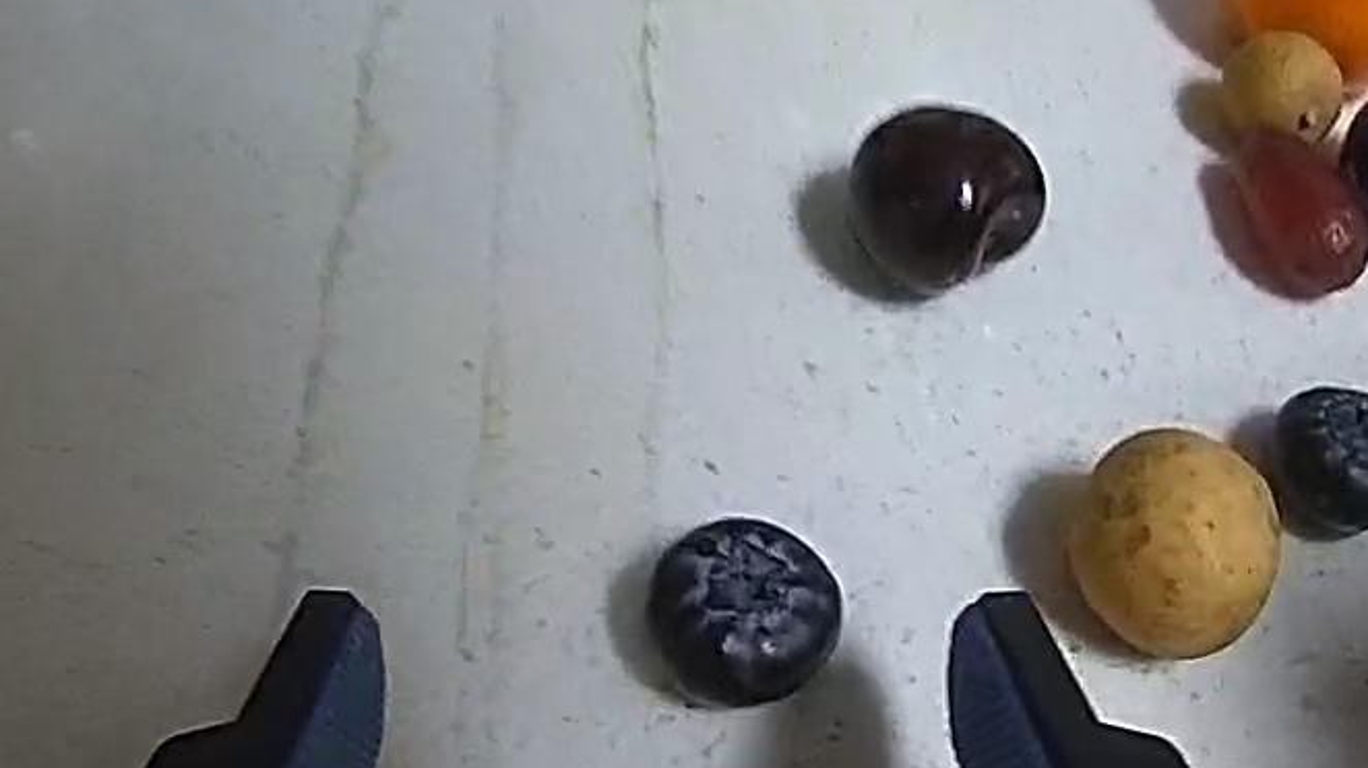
Does the blueberry measure less than 0.01 meters from side to side?

nope

Report the depth value at the blueberry. Measure in m. Leave out the unit.

0.13

